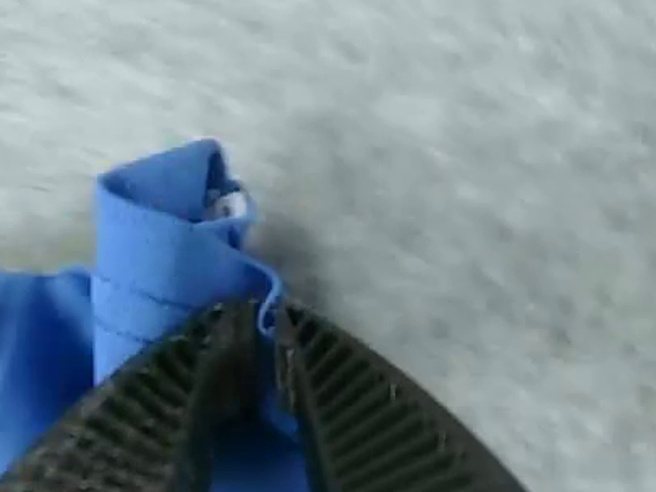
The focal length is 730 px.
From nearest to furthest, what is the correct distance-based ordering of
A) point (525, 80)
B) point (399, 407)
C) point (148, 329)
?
point (399, 407) → point (148, 329) → point (525, 80)

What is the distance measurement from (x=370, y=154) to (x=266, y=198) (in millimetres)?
25

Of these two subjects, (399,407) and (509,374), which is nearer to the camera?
(399,407)

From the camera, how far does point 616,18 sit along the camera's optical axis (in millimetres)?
156

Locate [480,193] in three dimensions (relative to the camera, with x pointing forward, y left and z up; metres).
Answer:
(0.161, -0.033, 0.012)

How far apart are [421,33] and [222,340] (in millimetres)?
83

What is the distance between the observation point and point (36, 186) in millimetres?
170

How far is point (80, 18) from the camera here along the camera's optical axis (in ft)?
0.542

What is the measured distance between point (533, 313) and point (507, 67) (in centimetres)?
5.3

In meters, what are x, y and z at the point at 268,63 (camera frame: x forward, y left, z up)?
(0.163, 0.013, 0.041)

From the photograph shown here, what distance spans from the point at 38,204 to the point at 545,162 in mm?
115

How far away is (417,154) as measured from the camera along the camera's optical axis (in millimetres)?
162

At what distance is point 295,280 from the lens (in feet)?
0.544

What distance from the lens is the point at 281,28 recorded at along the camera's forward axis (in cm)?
16.2

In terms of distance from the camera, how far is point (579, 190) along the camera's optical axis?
15.9cm

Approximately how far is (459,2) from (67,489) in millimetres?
123

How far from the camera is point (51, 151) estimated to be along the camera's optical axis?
169mm

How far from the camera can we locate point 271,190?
165 millimetres

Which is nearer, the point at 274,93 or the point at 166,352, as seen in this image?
the point at 166,352

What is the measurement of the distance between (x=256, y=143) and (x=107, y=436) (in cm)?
8.3

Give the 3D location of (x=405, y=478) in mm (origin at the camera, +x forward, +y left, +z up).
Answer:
(94, -10, -29)

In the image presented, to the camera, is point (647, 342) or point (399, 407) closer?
point (399, 407)

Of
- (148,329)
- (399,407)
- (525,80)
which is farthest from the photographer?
(525,80)
